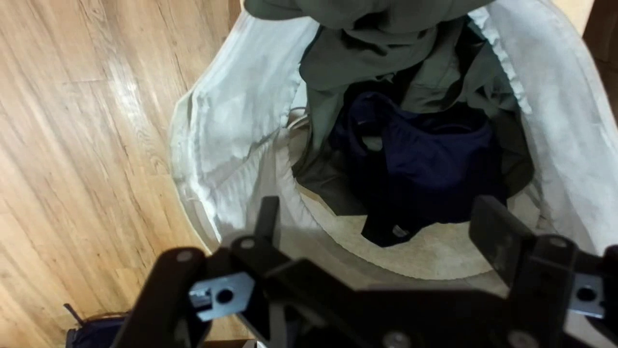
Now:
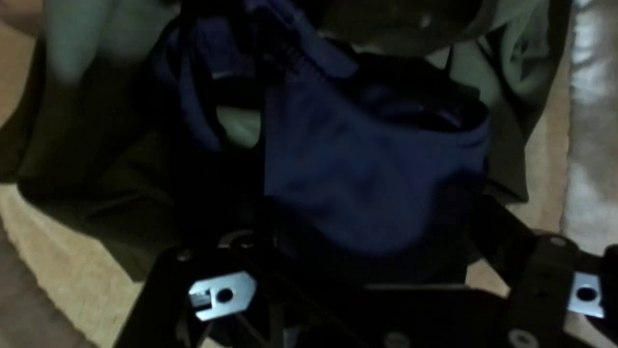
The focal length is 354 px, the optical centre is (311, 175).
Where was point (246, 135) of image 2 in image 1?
[376, 146]
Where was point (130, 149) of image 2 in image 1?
[330, 159]
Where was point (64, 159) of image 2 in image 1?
[311, 166]
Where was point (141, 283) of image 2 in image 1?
[338, 216]
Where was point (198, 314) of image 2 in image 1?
on the gripper
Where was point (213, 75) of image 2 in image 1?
[358, 123]
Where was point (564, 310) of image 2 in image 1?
on the gripper
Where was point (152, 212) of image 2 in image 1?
[341, 183]
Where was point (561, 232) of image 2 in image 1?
[537, 172]
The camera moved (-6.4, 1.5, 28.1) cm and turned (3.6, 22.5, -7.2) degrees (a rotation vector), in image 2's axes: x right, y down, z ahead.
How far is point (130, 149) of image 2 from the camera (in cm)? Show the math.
Same point in image 1: (330, 159)
Lens distortion: small
Corrected for the turn = (330, 159) rotated by (-3.6, -22.5, 7.2) degrees = (187, 175)
Shift in x = 187 − 130 = 57 px
Pixels from centre = 187 − 311 = -124 px
Depth = (focal length × move right − pixels from centre × move ahead) ÷ shift = (354 × (-6.4) − (-124) × 28.1) ÷ 57 = (-2265.6 − (-3484.4)) ÷ 57 = 1218.8 ÷ 57 = 21.4 cm
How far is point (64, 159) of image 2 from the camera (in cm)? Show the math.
Same point in image 1: (311, 166)
Lens distortion: small
Corrected for the turn = (311, 166) rotated by (-3.6, -22.5, 7.2) degrees = (164, 179)
Shift in x = 164 − 64 = 100 px
Pixels from centre = 164 − 311 = -147 px
Depth = (focal length × move right − pixels from centre × move ahead) ÷ shift = (354 × (-6.4) − (-147) × 28.1) ÷ 100 = (-2265.6 − (-4130.7)) ÷ 100 = 1865.1 ÷ 100 = 18.7 cm
